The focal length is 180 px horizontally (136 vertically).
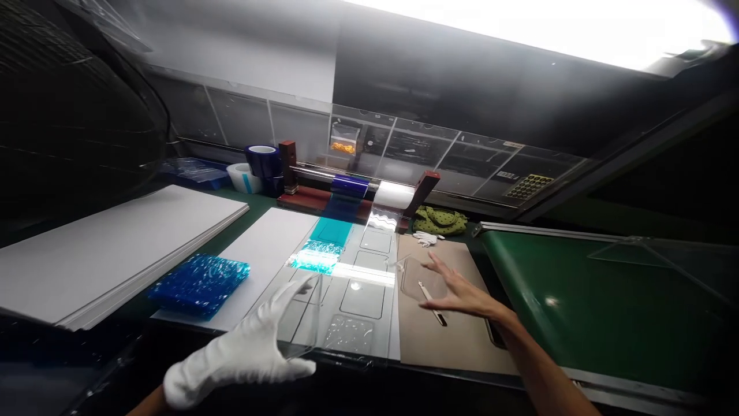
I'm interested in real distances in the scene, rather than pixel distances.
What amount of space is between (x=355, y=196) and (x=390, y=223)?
19.9 cm

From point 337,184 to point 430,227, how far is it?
45.5 centimetres

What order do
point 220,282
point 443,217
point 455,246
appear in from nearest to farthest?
point 220,282 < point 455,246 < point 443,217

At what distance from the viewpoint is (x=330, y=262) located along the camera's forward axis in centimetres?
58.6

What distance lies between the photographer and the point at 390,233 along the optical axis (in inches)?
29.36

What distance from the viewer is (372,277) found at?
0.566 m

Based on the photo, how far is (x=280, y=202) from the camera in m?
0.734

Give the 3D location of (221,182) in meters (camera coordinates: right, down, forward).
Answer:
(-0.657, -0.153, 0.809)

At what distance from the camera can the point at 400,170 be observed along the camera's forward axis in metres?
0.831

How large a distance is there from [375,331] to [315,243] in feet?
1.197

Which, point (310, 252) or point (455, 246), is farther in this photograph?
point (455, 246)

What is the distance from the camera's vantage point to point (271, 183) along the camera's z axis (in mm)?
789

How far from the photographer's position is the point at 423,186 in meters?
0.631

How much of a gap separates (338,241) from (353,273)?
0.156m

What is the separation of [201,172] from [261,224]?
0.837m

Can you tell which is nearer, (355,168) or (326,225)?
(326,225)

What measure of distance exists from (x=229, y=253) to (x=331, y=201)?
1336mm

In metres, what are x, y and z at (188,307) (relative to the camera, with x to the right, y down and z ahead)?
(-0.385, 0.285, 0.385)

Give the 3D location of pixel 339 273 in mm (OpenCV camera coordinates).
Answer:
(-84, 271, 560)

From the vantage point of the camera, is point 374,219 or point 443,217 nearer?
point 374,219

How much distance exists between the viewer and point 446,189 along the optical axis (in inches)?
31.06

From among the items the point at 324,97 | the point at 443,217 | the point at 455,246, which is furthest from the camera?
the point at 443,217

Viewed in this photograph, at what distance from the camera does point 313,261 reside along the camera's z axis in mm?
575
